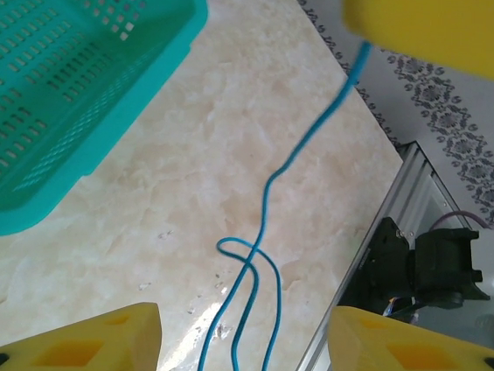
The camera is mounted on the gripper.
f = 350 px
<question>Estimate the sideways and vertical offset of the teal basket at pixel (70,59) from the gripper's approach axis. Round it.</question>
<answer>left 16 centimetres; up 5 centimetres</answer>
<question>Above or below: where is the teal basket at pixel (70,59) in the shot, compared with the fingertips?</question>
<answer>above</answer>
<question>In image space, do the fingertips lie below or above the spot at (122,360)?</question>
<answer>above</answer>
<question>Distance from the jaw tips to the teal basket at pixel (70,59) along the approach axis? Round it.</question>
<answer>27 centimetres</answer>
